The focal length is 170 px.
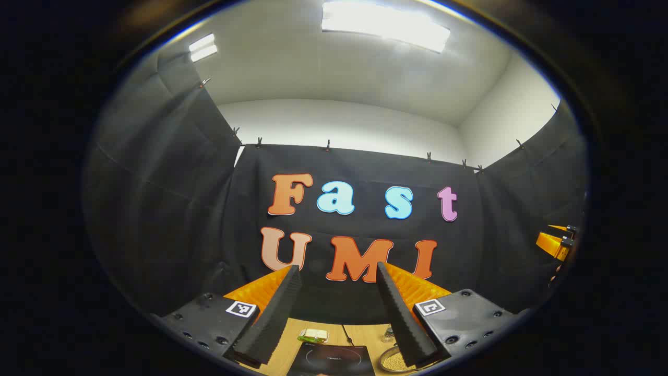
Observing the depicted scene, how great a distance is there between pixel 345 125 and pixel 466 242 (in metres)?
1.84

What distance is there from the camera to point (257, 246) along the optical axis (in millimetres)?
890

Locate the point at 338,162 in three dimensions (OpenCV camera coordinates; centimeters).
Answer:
(3.7, -19.0, 102.5)

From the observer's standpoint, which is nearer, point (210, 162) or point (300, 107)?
point (210, 162)

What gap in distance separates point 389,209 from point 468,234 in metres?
0.56

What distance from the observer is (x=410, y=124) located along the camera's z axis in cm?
194.2

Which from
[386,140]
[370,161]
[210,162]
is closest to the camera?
[210,162]

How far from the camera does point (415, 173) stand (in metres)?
1.00

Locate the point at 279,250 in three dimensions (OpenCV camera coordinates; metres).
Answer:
(-0.305, 0.396, 0.857)

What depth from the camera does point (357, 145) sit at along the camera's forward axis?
1.86 m

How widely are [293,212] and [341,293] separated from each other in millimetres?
598

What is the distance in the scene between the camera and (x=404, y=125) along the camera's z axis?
1935 millimetres

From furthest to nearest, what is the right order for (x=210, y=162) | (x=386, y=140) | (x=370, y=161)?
1. (x=386, y=140)
2. (x=370, y=161)
3. (x=210, y=162)

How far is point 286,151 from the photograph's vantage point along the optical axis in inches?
40.35

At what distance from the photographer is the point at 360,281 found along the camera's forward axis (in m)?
0.78

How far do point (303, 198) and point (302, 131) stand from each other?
50.55 inches

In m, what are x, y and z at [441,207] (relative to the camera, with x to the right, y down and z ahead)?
(0.669, 0.126, 0.868)

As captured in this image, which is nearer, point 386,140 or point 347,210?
point 347,210

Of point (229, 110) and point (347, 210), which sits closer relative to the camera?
point (347, 210)

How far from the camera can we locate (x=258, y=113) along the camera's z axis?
75.12 inches

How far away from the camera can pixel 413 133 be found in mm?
1913

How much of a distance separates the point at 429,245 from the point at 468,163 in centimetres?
172.9

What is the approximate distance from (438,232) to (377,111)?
6.112ft
